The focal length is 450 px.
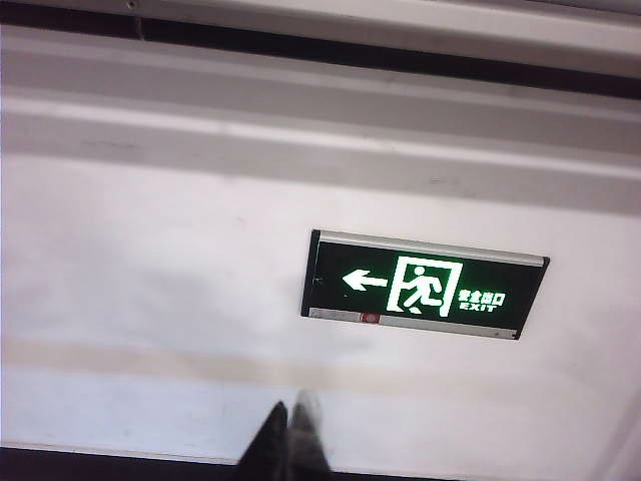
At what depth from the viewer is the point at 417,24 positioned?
254 millimetres

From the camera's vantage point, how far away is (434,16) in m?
0.254

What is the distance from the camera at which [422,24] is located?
254mm

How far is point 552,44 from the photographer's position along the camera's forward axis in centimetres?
26.1

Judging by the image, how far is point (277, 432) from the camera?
0.086 metres

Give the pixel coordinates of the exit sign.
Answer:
(426, 286)

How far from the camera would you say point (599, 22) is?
0.841 ft

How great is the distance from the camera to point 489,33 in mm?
257
